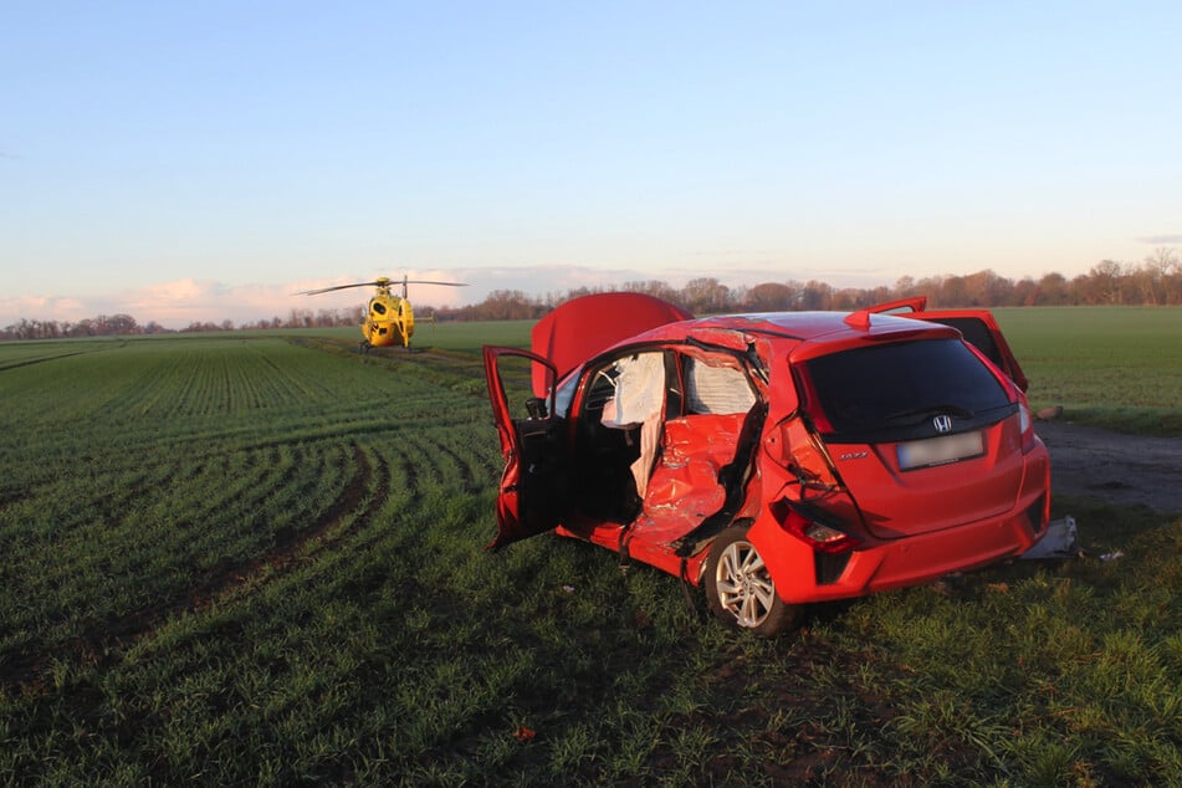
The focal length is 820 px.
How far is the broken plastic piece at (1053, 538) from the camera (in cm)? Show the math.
Endpoints: (1023, 554), (1074, 553)
Actual span ≈ 31.8 cm
Span in pixels = sqrt((1074 - 1023)^2 + (554 - 553)^2) = 51 px
Depth = focal length * actual span / span in pixels = 820 * 31.8 / 51 = 511.3 cm
